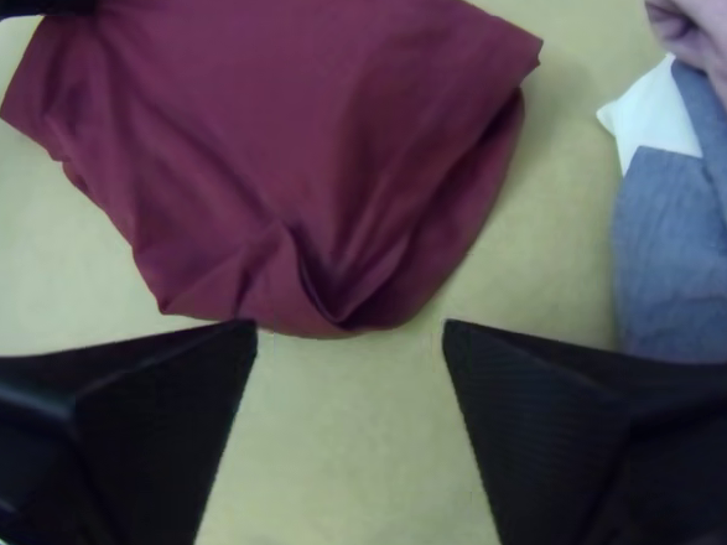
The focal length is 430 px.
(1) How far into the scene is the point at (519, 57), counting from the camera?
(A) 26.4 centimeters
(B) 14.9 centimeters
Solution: B
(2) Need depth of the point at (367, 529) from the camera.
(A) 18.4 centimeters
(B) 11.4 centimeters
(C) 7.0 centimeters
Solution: A
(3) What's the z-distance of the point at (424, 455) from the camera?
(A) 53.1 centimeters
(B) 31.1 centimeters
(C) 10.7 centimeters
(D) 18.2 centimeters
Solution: D
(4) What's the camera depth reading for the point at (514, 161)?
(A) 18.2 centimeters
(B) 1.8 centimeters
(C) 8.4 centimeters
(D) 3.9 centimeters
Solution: A
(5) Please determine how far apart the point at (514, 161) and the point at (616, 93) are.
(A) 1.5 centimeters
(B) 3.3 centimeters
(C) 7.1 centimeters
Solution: C
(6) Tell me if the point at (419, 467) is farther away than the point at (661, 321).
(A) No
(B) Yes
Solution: B
